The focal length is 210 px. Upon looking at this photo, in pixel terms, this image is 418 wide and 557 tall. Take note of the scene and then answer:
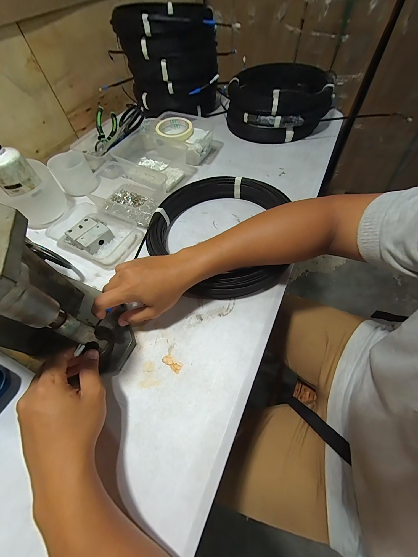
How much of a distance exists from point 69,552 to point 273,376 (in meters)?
0.845

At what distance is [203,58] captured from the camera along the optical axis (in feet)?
1.959

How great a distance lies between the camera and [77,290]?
37.5 centimetres

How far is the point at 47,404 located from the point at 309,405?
0.452 metres

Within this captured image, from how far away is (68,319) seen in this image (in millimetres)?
258

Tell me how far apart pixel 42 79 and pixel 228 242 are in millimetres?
831

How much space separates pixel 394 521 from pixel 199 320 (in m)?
0.292

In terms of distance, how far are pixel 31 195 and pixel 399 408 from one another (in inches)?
27.13

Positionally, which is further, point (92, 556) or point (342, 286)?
point (342, 286)

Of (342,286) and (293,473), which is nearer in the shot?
(293,473)

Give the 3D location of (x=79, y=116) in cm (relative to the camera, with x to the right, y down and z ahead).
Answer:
(-46.4, -58.3, 76.7)

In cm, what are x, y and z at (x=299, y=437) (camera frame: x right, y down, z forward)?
(16.4, 28.9, 38.8)

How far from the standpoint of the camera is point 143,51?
571 mm

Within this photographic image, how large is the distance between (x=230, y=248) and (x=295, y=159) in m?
0.430

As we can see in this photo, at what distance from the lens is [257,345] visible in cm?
33.2

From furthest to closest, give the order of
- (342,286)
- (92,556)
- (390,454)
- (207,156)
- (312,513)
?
(342,286), (207,156), (312,513), (390,454), (92,556)

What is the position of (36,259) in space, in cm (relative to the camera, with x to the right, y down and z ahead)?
(-23.5, -2.6, 29.1)

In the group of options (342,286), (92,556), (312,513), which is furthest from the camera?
(342,286)

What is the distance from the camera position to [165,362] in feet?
1.089

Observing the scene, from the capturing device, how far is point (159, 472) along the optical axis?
259 millimetres

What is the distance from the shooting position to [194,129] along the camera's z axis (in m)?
0.602

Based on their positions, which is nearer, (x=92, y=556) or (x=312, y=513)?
(x=92, y=556)

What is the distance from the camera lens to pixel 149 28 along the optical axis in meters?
0.526
